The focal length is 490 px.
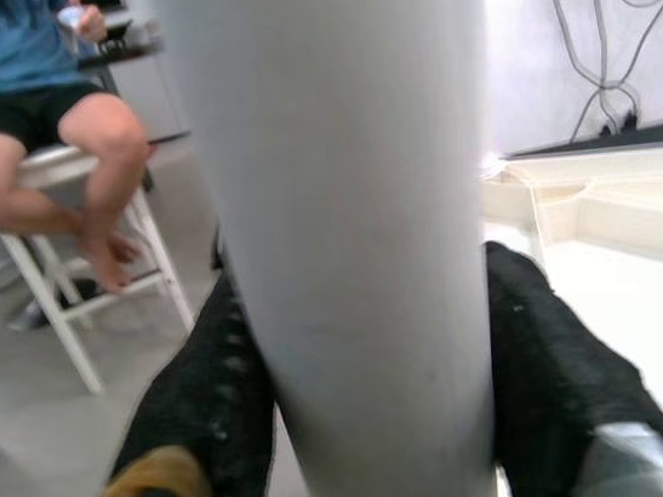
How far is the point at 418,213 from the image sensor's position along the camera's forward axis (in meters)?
0.053

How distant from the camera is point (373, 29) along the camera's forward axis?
0.051 metres

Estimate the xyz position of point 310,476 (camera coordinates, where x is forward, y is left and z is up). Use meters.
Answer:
(0.078, 0.003, -0.036)

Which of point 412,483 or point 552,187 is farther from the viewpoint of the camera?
point 552,187

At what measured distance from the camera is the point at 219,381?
0.198ft

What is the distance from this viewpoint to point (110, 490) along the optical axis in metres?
0.059

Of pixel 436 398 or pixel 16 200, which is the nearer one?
pixel 436 398

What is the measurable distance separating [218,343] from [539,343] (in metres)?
0.041

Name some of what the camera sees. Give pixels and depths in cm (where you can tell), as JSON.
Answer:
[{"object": "person", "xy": [36, 98]}, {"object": "white stool", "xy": [46, 296]}, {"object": "white tube", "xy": [350, 257], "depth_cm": 5.3}]

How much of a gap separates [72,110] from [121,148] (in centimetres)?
13.4

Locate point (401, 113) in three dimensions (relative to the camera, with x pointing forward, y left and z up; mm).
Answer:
(52, -8, 14)

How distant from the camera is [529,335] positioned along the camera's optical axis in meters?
0.064

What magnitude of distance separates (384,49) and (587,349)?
0.043m

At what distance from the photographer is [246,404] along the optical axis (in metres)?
0.061

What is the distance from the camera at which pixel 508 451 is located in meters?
0.068

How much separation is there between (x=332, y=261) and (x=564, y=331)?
32 millimetres

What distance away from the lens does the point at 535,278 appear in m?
0.072
